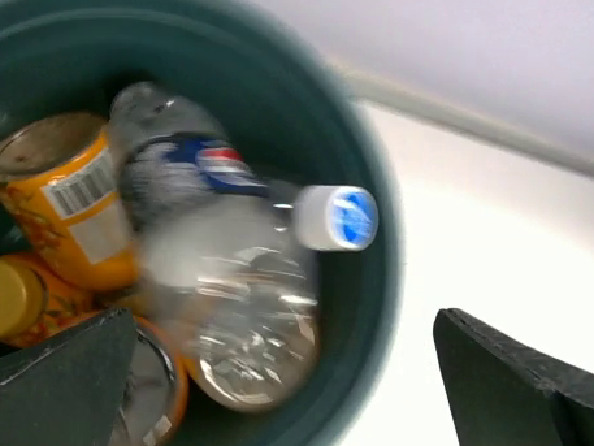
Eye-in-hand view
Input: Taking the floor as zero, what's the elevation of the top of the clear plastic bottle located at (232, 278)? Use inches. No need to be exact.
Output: It reaches 10 inches.
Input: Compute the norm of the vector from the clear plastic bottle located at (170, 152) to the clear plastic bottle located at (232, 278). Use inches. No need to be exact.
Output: Roughly 3 inches.
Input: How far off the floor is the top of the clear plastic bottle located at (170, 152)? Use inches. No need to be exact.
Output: Its top is 9 inches up.
